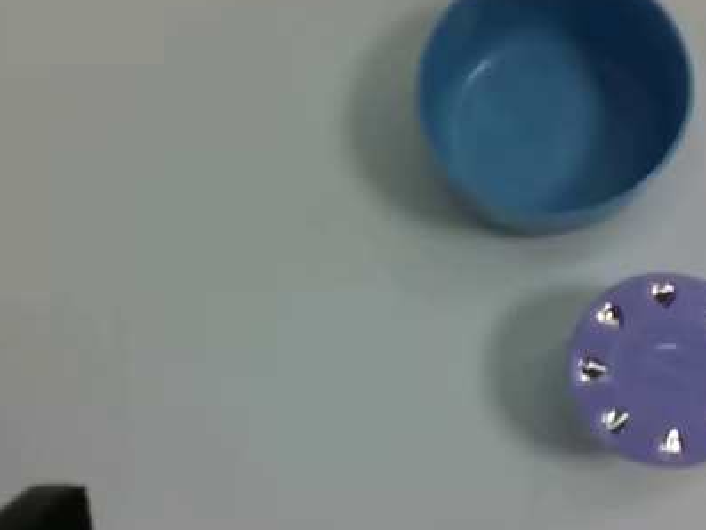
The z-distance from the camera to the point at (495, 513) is 424 mm.
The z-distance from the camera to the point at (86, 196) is 476 mm.
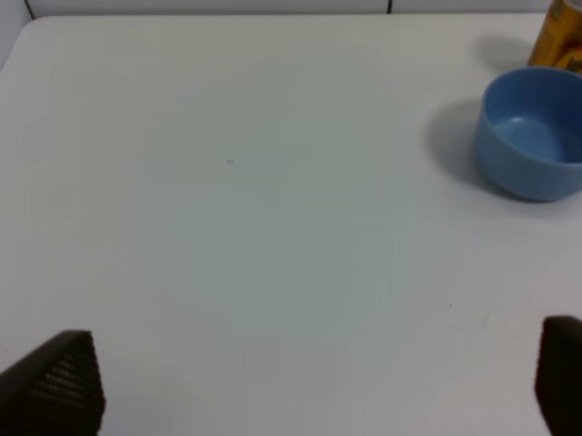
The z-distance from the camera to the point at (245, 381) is 345 mm.
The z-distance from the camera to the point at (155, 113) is 505 mm.
